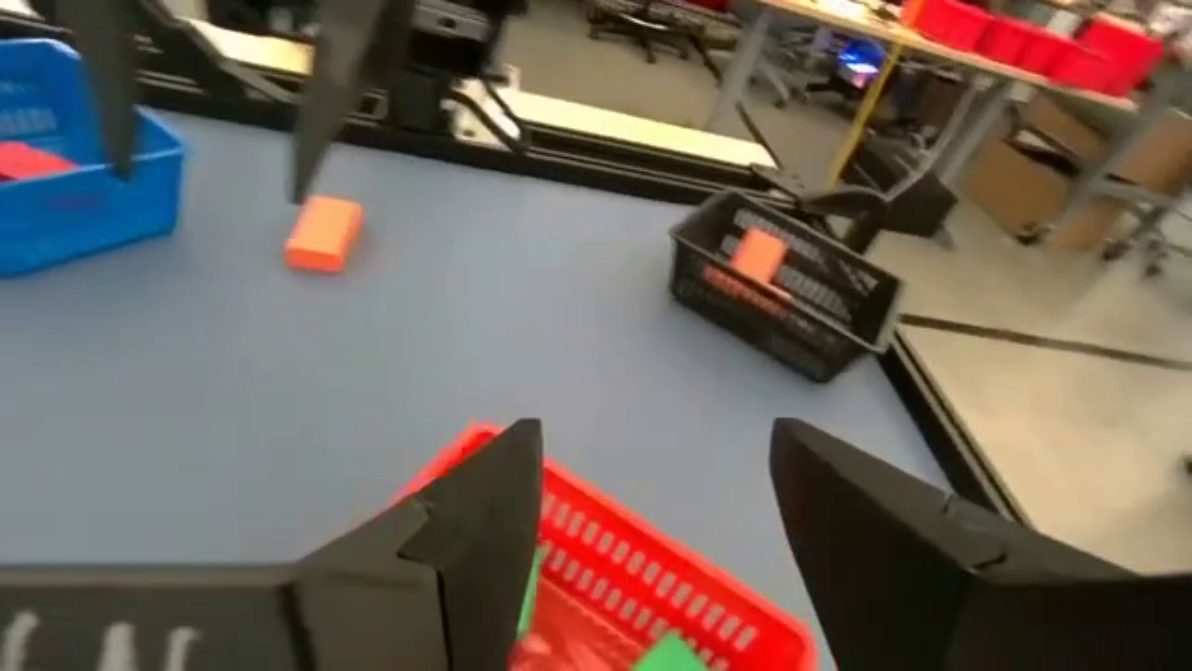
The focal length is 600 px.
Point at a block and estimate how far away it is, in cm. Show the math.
Position in the image: (328, 224)
Opposite edges: (297, 224), (351, 246)
Size in pixels = √((351 - 297)² + (246 - 224)²) = 58 px
Real size ≈ 3.5 cm
Depth = focal length × real size / size in pixels = 600 × 3.5 / 58 = 36.2 cm
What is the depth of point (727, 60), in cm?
367.9
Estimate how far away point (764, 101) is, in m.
3.46
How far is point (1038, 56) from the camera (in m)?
2.17
